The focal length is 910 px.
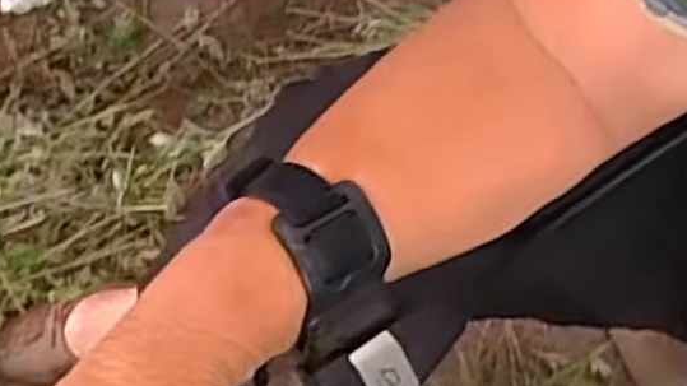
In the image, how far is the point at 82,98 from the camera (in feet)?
3.165

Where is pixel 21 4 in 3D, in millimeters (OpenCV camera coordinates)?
(-380, -222, 1044)

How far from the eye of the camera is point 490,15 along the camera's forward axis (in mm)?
365

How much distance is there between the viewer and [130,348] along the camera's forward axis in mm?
280

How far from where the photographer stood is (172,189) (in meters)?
0.900

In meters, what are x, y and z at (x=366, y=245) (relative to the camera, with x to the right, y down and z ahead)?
(0.008, 0.018, 0.323)

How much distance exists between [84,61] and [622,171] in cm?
71.6

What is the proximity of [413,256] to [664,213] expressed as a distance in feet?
0.457

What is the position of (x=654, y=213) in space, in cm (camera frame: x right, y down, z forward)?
(14.2, 0.9, 42.5)

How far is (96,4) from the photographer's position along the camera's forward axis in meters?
1.062

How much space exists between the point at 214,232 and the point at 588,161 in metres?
0.162

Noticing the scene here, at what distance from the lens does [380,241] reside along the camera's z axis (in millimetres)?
326

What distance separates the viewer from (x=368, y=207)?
32.4 centimetres

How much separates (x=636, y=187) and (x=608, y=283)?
4.9 cm

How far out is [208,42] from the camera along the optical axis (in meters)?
1.032

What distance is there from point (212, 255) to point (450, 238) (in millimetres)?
104

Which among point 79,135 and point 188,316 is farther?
point 79,135

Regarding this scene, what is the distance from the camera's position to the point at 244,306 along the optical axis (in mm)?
299

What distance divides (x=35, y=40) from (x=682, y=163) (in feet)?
2.527
